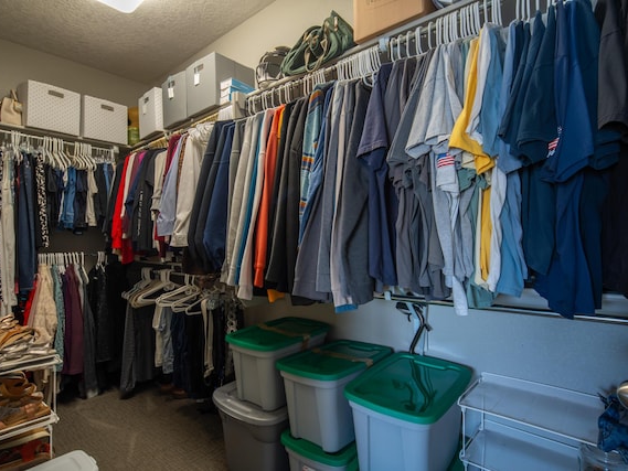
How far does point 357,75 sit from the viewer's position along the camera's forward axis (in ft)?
4.78

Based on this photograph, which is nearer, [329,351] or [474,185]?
[474,185]

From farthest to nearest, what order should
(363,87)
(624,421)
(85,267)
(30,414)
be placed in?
(85,267), (30,414), (363,87), (624,421)

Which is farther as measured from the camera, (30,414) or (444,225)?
(30,414)

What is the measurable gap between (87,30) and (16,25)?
1.69 feet

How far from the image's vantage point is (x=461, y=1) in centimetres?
116

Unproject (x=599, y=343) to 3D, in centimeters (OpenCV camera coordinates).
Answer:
(97, 37, 120)

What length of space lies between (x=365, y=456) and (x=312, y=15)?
7.87 feet

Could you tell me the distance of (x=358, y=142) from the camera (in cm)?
114

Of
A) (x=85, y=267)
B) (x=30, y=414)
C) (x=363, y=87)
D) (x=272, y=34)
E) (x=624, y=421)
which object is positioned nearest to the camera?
(x=624, y=421)

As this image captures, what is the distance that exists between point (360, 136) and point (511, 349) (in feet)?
3.36

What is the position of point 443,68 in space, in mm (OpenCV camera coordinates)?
(375, -486, 1010)

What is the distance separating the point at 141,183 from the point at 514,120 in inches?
83.3

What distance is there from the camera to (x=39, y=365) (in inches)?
62.0

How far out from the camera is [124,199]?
2.38 m

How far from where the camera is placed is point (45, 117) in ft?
8.47

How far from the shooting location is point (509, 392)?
132 cm

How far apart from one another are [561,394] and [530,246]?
752 millimetres

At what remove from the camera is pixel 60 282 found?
2.53m

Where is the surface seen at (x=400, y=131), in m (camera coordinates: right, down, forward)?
(0.25, -0.30, 1.01)

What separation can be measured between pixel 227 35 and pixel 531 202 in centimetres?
271

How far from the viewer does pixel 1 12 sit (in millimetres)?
2341

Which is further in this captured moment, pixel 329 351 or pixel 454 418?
pixel 329 351
